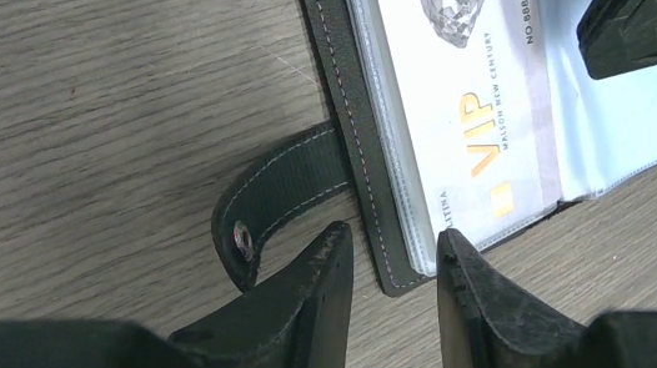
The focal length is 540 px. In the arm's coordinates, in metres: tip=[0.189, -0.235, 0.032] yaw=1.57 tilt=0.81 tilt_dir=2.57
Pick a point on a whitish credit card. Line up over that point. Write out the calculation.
Whitish credit card: pixel (461, 20)
Where the gripper would land: (370, 222)
Gap right in the picture ≈ 0.027 m
Gap up in the picture ≈ 0.059 m
Picture right, in the arm's axes = (cos(yaw), sin(yaw)) = (cos(1.57), sin(1.57)) = (0.001, 1.000)
Picture up, in the arm's axes = (-sin(yaw), cos(yaw)) = (-1.000, 0.001)
Move = gap right × picture right + gap up × picture up = 0.027 × (0.001, 1.000) + 0.059 × (-1.000, 0.001) = (-0.059, 0.027) m
New position = tip + move = (0.189, -0.235) + (-0.059, 0.027) = (0.130, -0.208) m
Length of the move = √((-0.059)² + 0.027²) = 0.065 m
Already lined up (within 0.02 m)? 0.065 ≥ 0.02, so no
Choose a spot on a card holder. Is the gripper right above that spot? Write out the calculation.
Card holder: pixel (344, 155)
Where the gripper would land: (370, 222)
Gap right in the picture ≈ -0.007 m
Gap up in the picture ≈ 0.021 m
Picture right, in the arm's axes = (cos(yaw), sin(yaw)) = (cos(1.57), sin(1.57)) = (0.001, 1.000)
Picture up, in the arm's axes = (-sin(yaw), cos(yaw)) = (-1.000, 0.001)
Move = gap right × picture right + gap up × picture up = -0.007 × (0.001, 1.000) + 0.021 × (-1.000, 0.001) = (-0.021, -0.007) m
New position = tip + move = (0.189, -0.235) + (-0.021, -0.007) = (0.168, -0.242) m
Length of the move = √((-0.021)² + (-0.007)²) = 0.022 m
Lined up (within 0.02 m)? 0.022 ≥ 0.02, so no
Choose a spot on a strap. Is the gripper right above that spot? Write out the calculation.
Strap: pixel (300, 174)
Where the gripper would land: (370, 222)
Gap right in the picture ≈ -0.020 m
Gap up in the picture ≈ 0.017 m
Picture right, in the arm's axes = (cos(yaw), sin(yaw)) = (cos(1.57), sin(1.57)) = (0.001, 1.000)
Picture up, in the arm's axes = (-sin(yaw), cos(yaw)) = (-1.000, 0.001)
Move = gap right × picture right + gap up × picture up = -0.020 × (0.001, 1.000) + 0.017 × (-1.000, 0.001) = (-0.017, -0.020) m
New position = tip + move = (0.189, -0.235) + (-0.017, -0.020) = (0.172, -0.255) m
Length of the move = √((-0.017)² + (-0.020)²) = 0.026 m
Lined up (within 0.02 m)? 0.026 ≥ 0.02, so no
